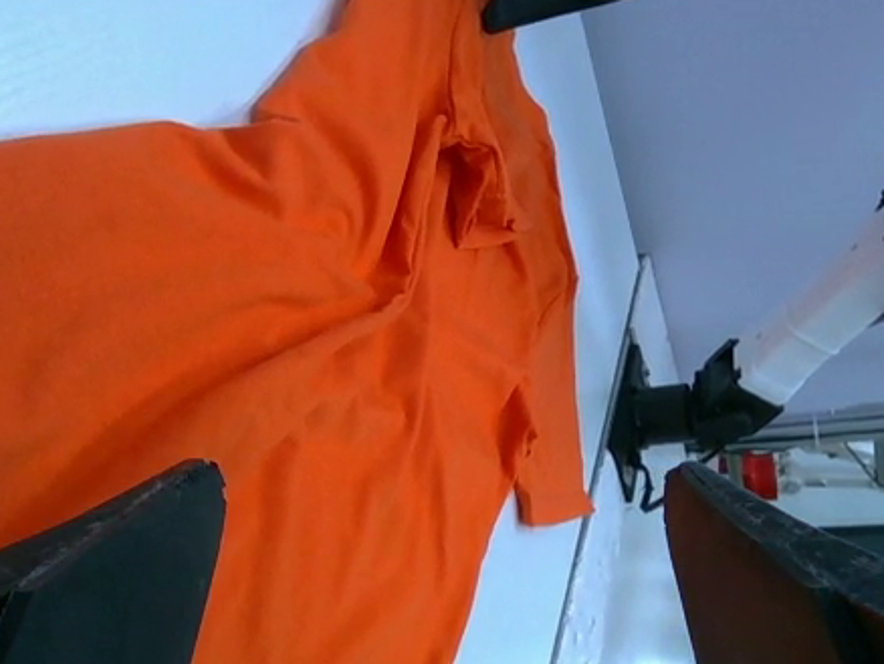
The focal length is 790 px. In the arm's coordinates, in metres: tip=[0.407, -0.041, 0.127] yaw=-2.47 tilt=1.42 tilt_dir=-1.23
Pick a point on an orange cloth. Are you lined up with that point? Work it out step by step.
Orange cloth: at (231, 317)
Going straight down, the gripper lands at: (49, 516)
Error right in the picture ≈ 0.050 m
Error up in the picture ≈ 0.071 m
Picture right, in the arm's axes = (cos(yaw), sin(yaw)) = (cos(-2.47), sin(-2.47)) = (-0.783, -0.622)
Picture up, in the arm's axes = (-sin(yaw), cos(yaw)) = (0.622, -0.783)
Move = error right × picture right + error up × picture up = 0.050 × (-0.783, -0.622) + 0.071 × (0.622, -0.783) = (0.005, -0.087) m
Goal = tip + move = (0.407, -0.041) + (0.005, -0.087) = (0.412, -0.128) m
Distance to move = √(0.005² + (-0.087)²) = 0.087 m
Lined up (within 0.02 m)? 0.087 ≥ 0.02, so no
